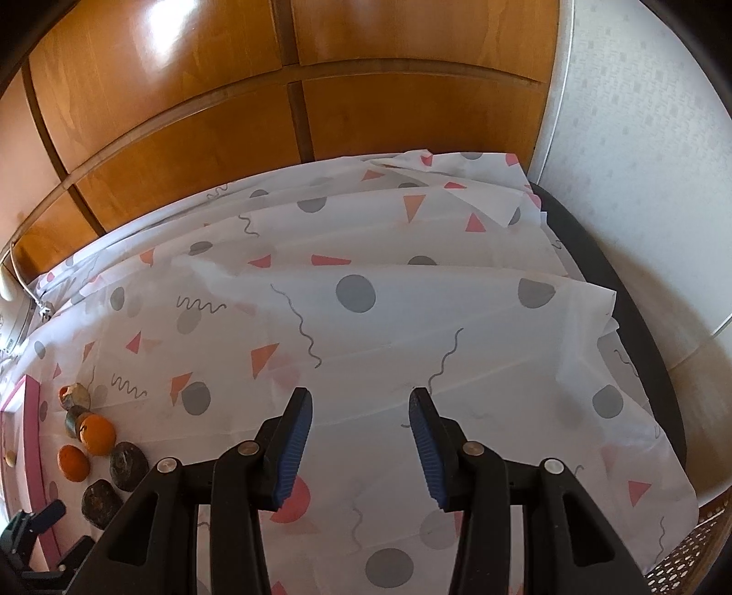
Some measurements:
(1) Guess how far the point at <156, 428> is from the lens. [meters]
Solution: 0.186
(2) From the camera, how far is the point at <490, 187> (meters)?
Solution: 0.276
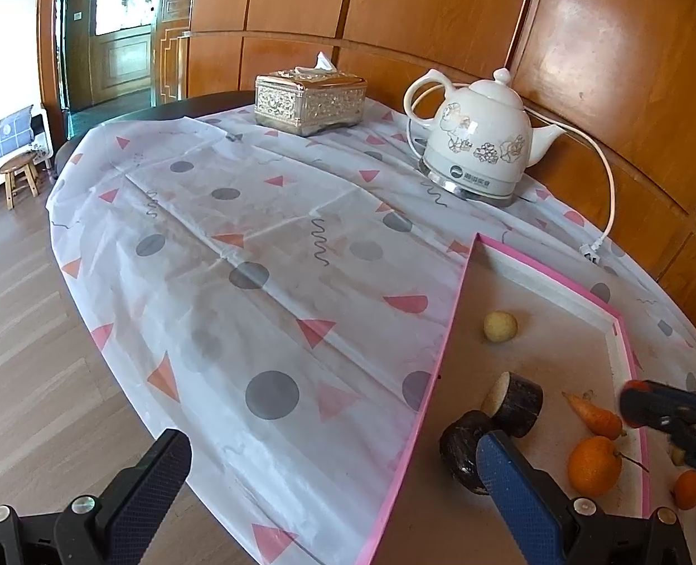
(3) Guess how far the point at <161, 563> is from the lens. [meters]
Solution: 0.416
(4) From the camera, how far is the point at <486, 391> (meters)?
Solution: 0.211
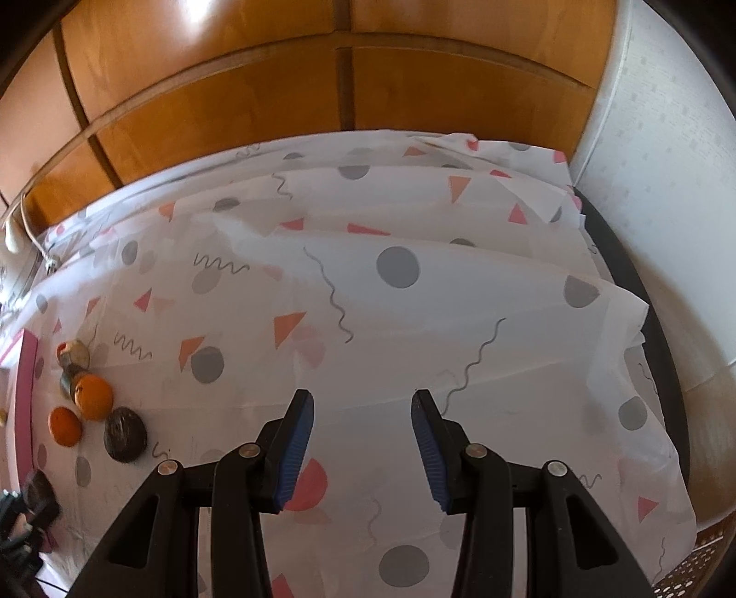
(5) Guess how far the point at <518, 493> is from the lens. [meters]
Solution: 0.060
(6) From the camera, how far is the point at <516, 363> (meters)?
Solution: 0.182
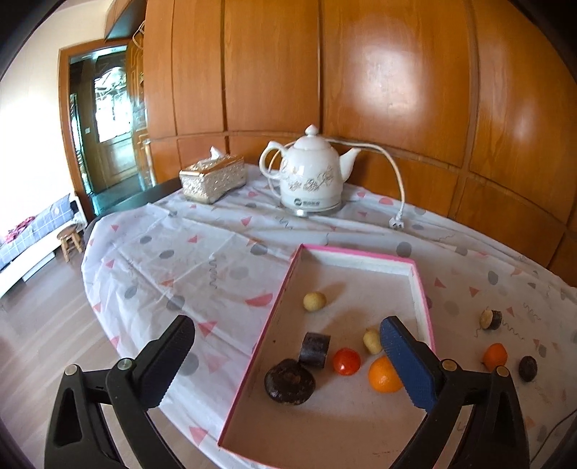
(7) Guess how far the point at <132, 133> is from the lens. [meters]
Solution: 1.849
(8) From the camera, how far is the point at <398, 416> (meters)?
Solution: 0.154
